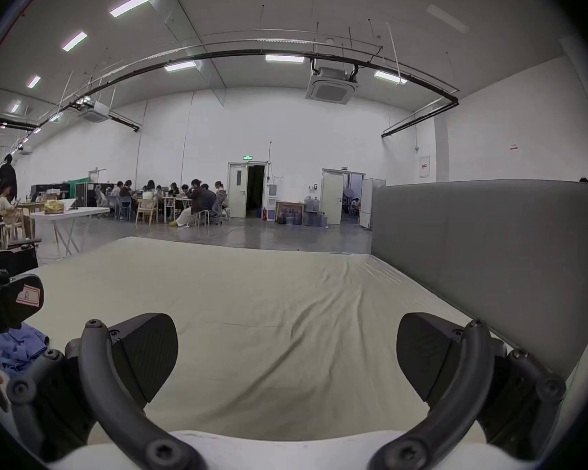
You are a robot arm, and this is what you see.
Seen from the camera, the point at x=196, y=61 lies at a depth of 369.2 centimetres.
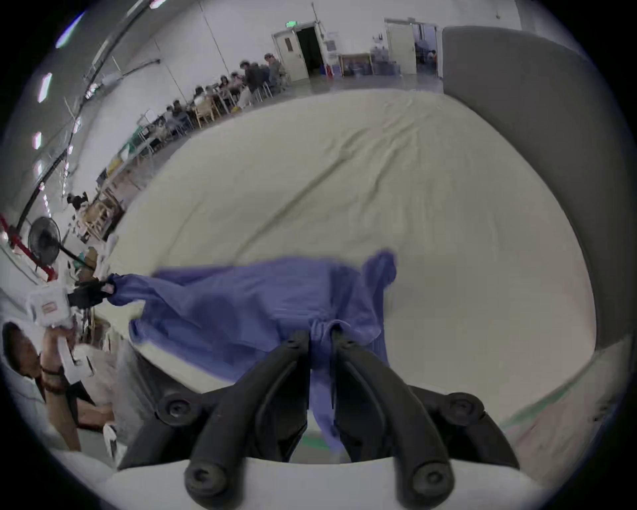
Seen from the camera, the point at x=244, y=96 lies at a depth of 325.4 centimetres.
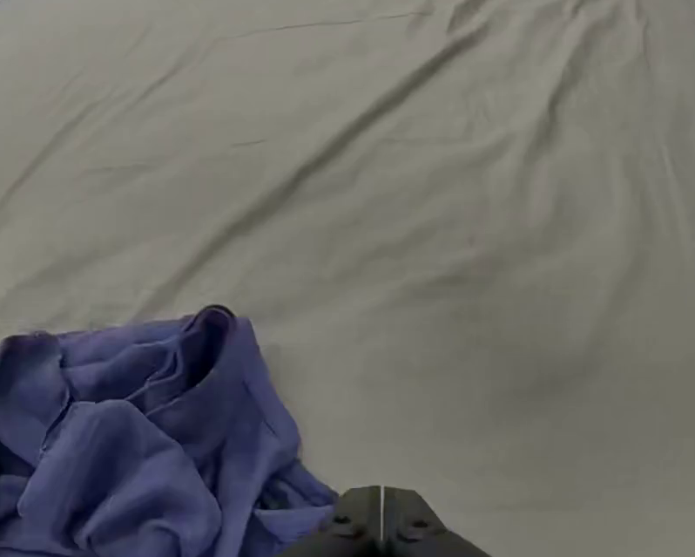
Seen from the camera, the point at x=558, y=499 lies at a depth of 20.3 centimetres.
